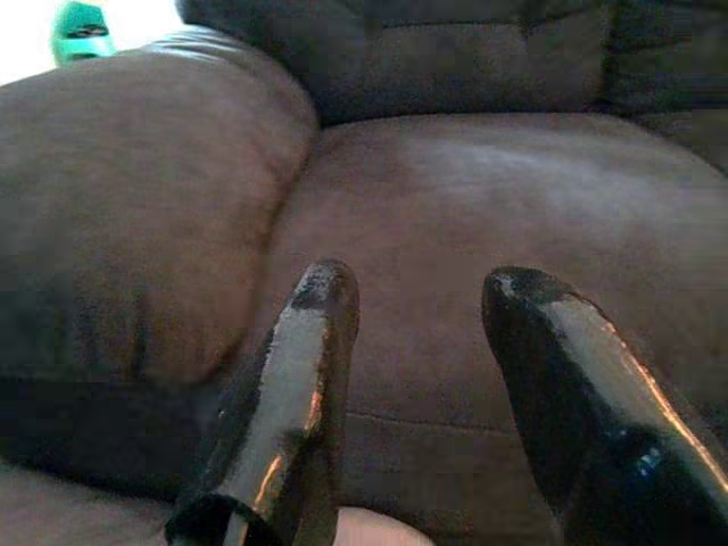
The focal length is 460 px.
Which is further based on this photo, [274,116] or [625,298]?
[274,116]

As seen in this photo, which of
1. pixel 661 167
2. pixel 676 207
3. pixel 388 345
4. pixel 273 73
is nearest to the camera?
pixel 388 345

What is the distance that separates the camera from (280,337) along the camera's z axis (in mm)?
66

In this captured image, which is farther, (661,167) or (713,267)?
(661,167)

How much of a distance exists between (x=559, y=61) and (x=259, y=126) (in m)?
0.48

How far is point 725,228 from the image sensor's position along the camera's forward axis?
15.95 inches

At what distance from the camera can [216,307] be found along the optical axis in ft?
0.99

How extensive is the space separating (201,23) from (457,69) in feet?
1.22

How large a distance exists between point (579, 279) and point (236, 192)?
0.916 ft

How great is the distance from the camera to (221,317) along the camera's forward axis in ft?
0.99

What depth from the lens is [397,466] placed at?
0.34 metres

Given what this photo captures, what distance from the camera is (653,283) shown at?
35.9cm

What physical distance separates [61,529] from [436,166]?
465 mm

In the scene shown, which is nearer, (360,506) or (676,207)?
(360,506)

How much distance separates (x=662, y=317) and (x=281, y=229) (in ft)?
1.06

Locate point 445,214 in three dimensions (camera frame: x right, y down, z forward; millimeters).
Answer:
(74, -43, 416)

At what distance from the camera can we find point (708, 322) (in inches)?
13.51

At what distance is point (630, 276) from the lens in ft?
1.19

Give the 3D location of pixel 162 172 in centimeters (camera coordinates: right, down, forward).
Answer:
(-13.9, -6.2, 31.7)

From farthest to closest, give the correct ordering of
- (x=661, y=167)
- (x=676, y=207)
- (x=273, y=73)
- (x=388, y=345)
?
(x=273, y=73), (x=661, y=167), (x=676, y=207), (x=388, y=345)

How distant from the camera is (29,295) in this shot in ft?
0.79

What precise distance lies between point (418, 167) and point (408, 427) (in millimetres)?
273

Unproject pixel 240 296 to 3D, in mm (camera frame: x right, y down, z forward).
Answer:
(-87, 24, 327)
